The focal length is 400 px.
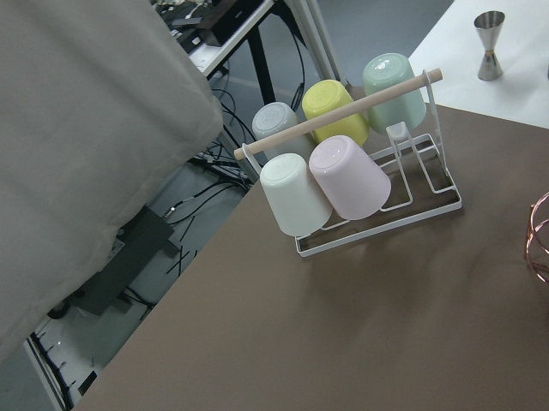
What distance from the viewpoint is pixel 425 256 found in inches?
19.70

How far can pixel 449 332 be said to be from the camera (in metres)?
0.440

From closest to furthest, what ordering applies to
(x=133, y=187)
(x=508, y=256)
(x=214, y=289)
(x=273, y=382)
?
1. (x=508, y=256)
2. (x=273, y=382)
3. (x=214, y=289)
4. (x=133, y=187)

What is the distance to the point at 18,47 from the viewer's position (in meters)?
0.866

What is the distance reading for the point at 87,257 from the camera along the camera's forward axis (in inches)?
45.36

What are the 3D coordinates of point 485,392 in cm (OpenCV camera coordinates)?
(21.1, 18.5, 39.7)

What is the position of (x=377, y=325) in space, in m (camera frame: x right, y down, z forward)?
(0.124, 0.142, 0.479)

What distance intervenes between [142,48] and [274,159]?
0.718 meters

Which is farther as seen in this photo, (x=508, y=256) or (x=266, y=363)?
(x=266, y=363)

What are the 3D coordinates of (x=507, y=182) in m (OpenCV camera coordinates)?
(0.295, -0.032, 0.505)

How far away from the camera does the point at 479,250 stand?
47.5 cm

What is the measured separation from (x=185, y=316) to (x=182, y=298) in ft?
0.110

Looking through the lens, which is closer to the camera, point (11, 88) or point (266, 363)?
point (266, 363)

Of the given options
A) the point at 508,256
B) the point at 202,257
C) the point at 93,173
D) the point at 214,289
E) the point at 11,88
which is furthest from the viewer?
the point at 93,173

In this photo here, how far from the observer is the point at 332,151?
43.8 cm

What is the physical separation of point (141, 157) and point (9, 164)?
32.4cm

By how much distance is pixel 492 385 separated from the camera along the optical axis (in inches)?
15.63

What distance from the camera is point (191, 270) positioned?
661 millimetres

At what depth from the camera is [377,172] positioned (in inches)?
18.15

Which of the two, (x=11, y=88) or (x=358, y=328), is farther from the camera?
(x=11, y=88)

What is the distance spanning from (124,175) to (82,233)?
19.9 cm

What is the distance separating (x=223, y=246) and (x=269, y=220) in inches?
3.49

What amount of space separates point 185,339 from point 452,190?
1.416ft
